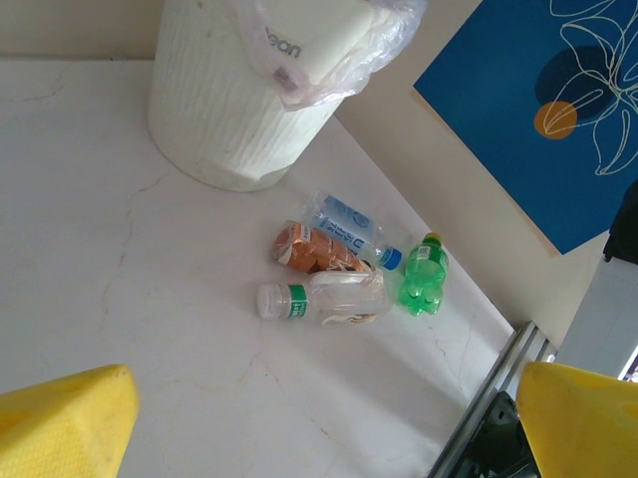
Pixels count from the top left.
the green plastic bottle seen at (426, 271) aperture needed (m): 0.058
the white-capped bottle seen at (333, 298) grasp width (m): 0.062
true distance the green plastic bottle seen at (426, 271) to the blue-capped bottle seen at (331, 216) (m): 0.165
